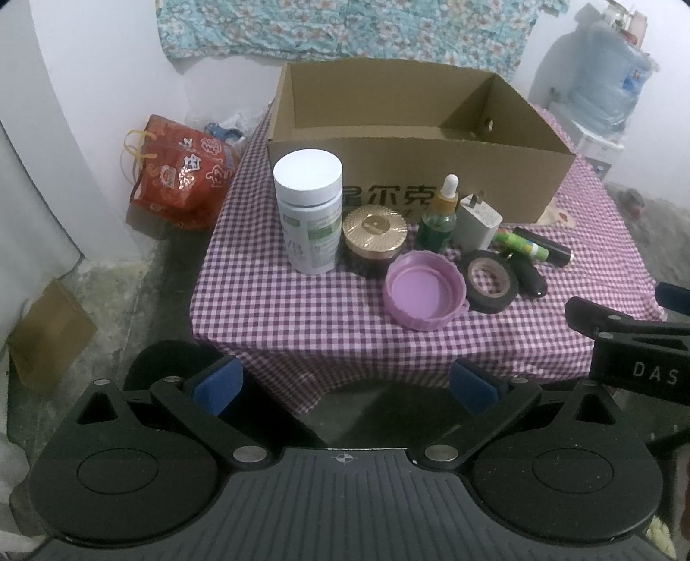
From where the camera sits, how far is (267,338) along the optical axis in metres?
0.258

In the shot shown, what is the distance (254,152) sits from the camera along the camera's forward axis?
39.5 centimetres

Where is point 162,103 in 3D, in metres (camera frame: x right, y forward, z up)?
(-0.591, 0.798, 0.579)

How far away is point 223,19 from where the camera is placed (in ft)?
2.312

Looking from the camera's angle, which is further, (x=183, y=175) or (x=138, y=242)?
(x=138, y=242)

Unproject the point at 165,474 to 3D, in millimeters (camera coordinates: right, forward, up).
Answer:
(-35, 48, -37)

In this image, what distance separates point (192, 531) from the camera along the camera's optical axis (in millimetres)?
37

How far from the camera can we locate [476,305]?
27.1cm

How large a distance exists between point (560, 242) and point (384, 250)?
236mm

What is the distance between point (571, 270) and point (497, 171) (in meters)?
0.149

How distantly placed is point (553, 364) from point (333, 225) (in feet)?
0.794

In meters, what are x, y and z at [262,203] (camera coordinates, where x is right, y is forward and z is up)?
(-0.093, 0.340, 0.089)

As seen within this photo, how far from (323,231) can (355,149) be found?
0.072 metres

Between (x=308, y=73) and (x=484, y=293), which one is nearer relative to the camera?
(x=484, y=293)

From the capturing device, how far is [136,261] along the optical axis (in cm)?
84.3

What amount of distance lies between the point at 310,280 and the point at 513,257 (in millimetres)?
199

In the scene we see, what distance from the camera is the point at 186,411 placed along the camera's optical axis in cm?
7.3

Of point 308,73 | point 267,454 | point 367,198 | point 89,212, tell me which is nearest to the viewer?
point 267,454

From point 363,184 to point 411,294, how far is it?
0.105m

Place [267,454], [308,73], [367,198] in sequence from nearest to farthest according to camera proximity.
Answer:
[267,454] → [367,198] → [308,73]

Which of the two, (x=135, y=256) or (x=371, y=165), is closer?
(x=371, y=165)

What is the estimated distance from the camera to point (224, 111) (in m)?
1.013

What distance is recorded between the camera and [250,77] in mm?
915
